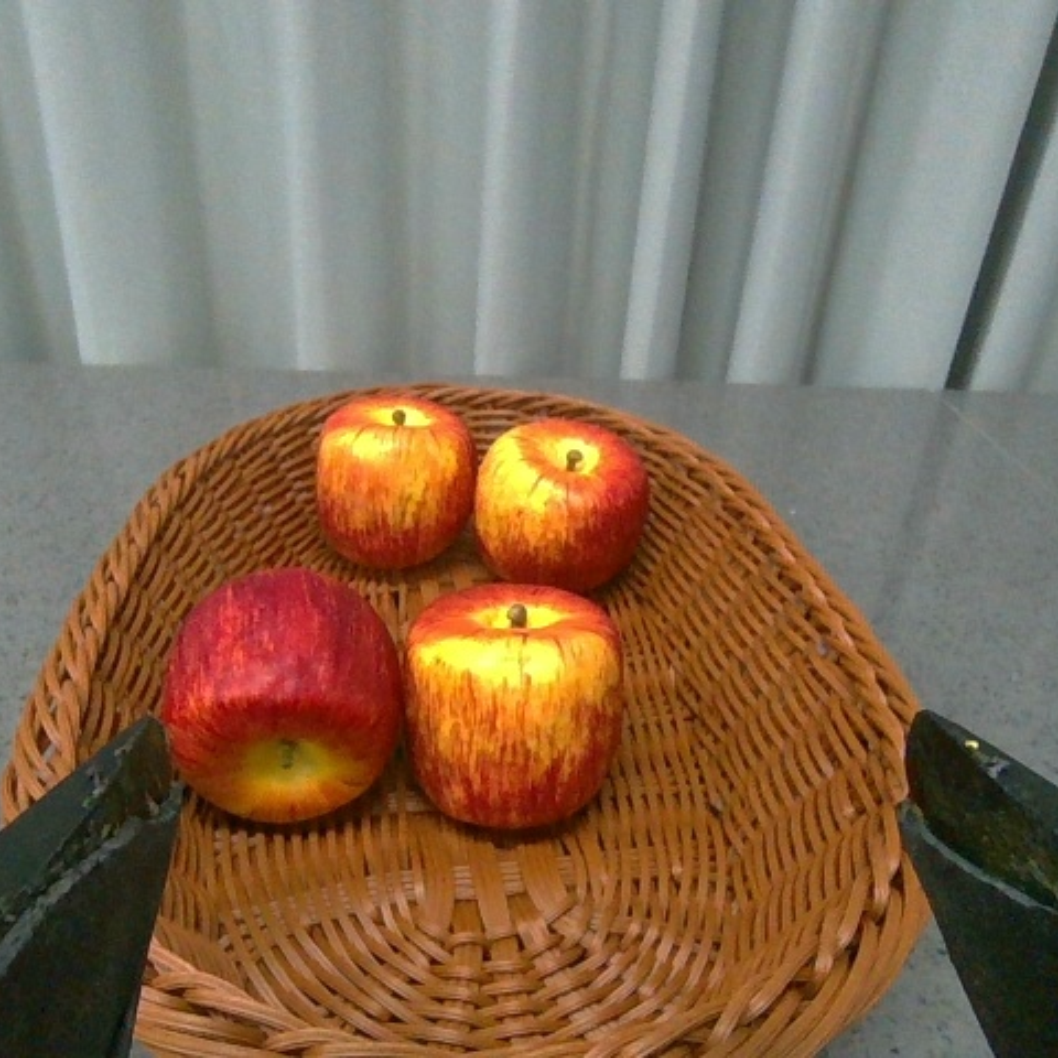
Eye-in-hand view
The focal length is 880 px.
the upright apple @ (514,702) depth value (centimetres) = 23.7
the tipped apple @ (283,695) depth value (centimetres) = 22.9
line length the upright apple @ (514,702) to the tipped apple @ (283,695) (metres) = 0.061
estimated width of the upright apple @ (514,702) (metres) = 0.062
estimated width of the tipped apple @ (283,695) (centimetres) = 6.6
